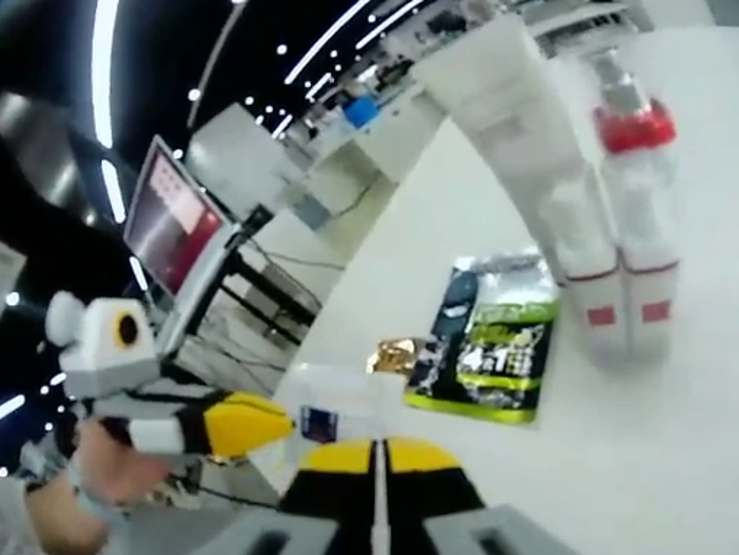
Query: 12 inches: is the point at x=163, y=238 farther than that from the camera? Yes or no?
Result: yes
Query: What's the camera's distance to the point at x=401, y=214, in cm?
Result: Depth: 52.2 centimetres.
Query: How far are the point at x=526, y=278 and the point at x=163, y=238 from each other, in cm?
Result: 66.7 centimetres
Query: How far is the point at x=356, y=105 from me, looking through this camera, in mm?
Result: Roughly 2695 millimetres from the viewpoint.
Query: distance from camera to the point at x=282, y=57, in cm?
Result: That's 380.6 centimetres.
